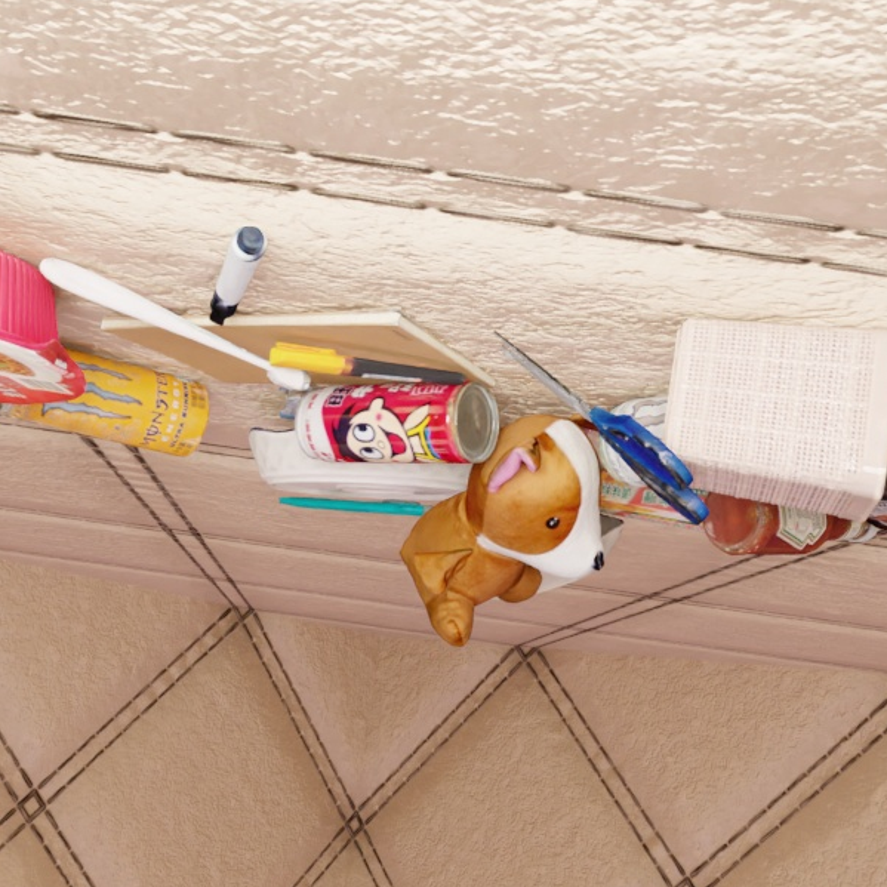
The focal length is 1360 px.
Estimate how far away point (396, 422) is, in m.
0.876
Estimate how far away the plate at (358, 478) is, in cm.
106.4
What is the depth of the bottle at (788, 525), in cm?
104.5
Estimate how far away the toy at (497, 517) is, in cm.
94.3
